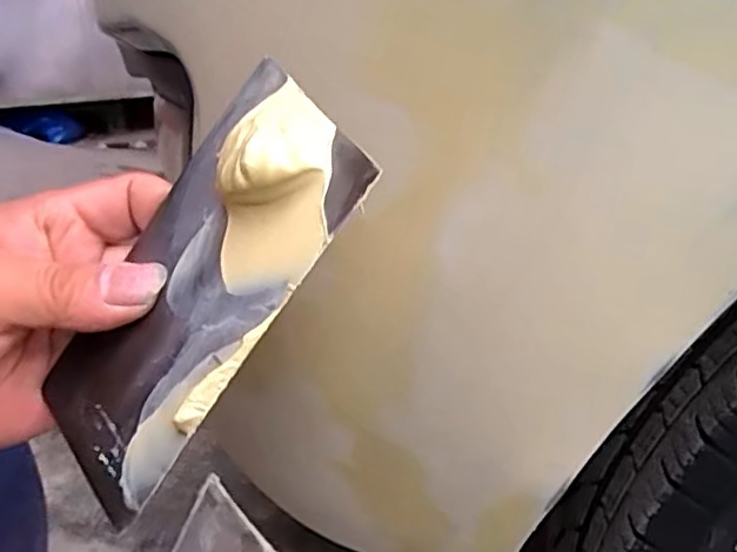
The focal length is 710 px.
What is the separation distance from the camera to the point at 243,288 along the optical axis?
0.684 feet

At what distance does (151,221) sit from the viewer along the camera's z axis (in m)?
0.244

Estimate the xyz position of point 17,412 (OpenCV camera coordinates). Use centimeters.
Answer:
(-12.0, 4.7, 24.5)

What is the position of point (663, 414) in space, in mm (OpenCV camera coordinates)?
(144, 67, 340)

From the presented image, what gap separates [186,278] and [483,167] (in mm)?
118

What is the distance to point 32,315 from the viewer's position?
0.717ft

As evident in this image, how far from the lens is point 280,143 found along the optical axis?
0.208 meters

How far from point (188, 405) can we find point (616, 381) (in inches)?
6.16

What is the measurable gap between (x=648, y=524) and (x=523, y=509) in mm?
74

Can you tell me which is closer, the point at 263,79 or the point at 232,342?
the point at 232,342

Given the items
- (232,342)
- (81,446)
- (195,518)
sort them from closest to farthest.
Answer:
1. (232,342)
2. (81,446)
3. (195,518)

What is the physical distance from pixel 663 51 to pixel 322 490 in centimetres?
26.2

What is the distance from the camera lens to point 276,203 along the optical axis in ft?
0.684

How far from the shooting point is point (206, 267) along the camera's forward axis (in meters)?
0.219

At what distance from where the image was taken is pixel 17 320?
218mm

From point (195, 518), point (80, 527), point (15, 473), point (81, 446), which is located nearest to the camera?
point (81, 446)

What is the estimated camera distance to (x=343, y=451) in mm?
344

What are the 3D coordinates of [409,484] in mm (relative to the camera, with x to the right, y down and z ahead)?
(20, 100, 336)

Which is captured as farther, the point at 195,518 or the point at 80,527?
the point at 80,527

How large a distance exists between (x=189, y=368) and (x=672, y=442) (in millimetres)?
233

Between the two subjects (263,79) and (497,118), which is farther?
(497,118)

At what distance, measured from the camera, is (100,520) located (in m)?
0.914
